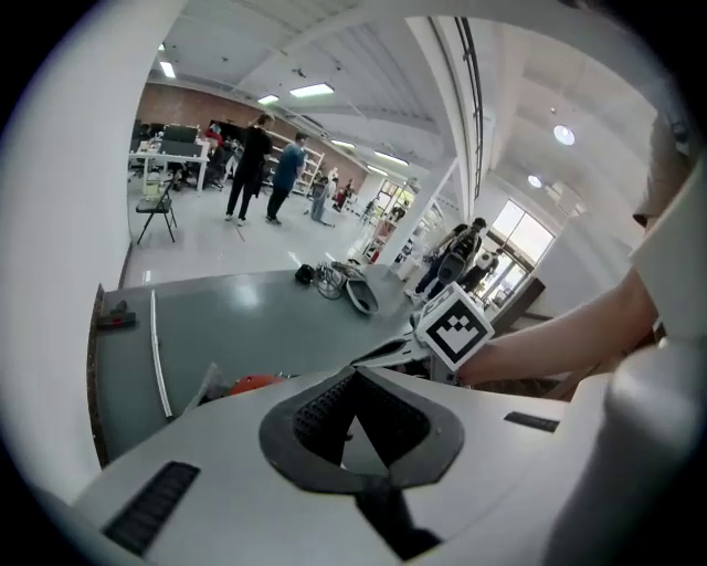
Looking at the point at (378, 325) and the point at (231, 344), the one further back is the point at (378, 325).
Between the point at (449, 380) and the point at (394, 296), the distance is 7.3 ft.
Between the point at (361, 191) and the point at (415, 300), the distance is 17.2 ft.
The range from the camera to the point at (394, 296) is 7.8 ft.
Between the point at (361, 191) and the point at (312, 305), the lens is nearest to the point at (312, 305).
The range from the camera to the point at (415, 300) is 8.8 ft.
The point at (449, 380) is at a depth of 0.6 ft.
